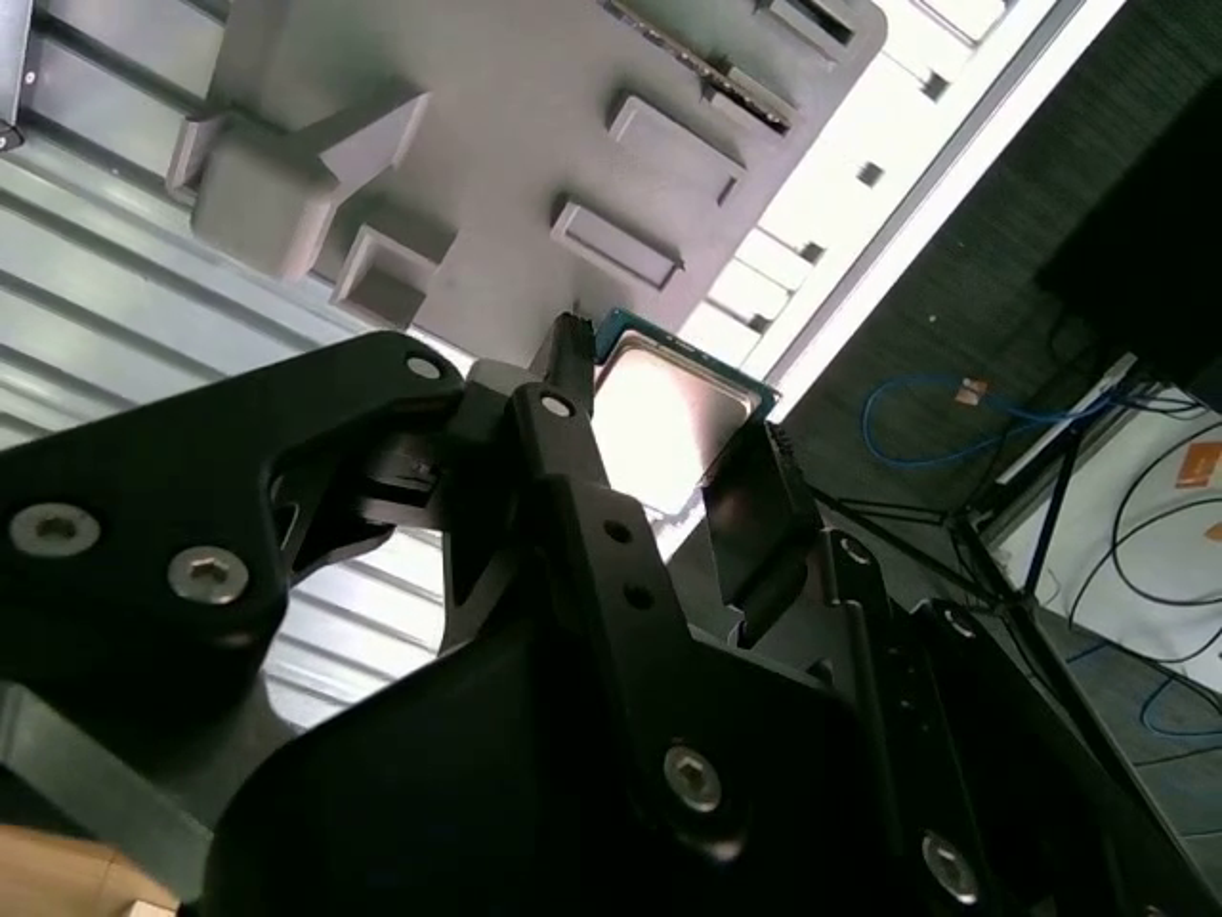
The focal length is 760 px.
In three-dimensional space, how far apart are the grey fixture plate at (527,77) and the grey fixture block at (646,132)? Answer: 5.1 cm
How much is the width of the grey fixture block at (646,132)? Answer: 1.7 cm
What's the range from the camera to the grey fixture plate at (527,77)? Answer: 29.4 cm
